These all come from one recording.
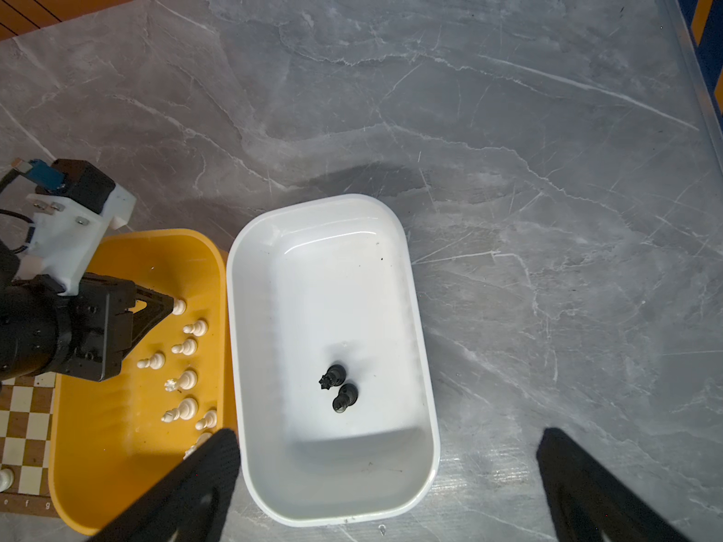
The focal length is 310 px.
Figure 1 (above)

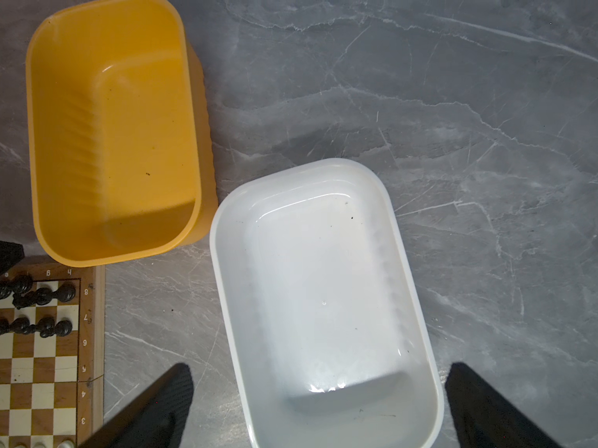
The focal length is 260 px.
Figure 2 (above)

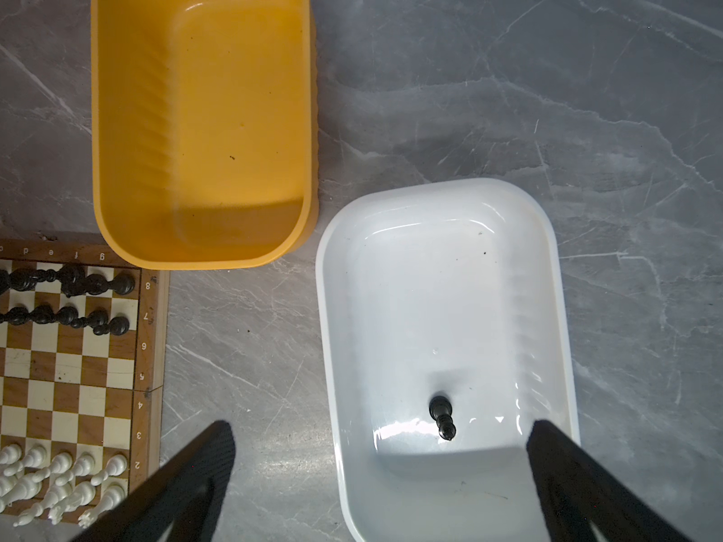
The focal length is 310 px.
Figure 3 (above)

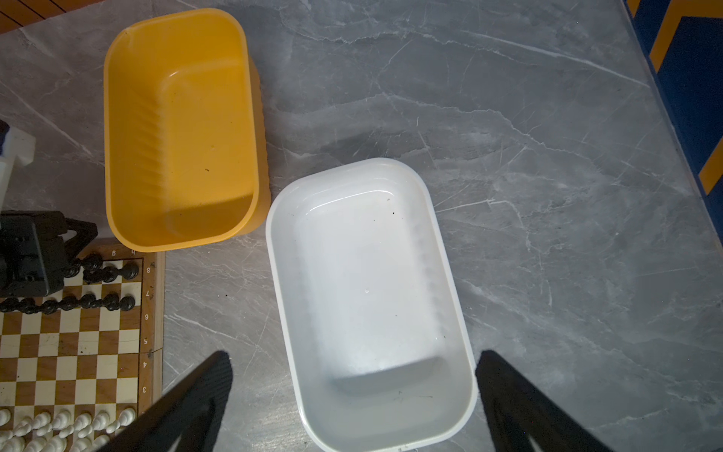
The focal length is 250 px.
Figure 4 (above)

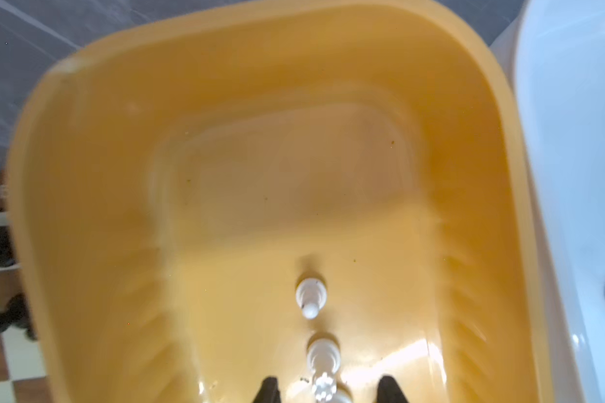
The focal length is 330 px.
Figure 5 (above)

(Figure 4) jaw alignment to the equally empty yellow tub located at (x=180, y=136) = Left by 22 cm; up by 3 cm
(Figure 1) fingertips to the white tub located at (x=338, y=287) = 24 cm
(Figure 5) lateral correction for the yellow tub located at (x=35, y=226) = Left
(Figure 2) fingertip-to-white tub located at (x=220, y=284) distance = 16 cm
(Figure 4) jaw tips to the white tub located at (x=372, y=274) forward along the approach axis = 18 cm
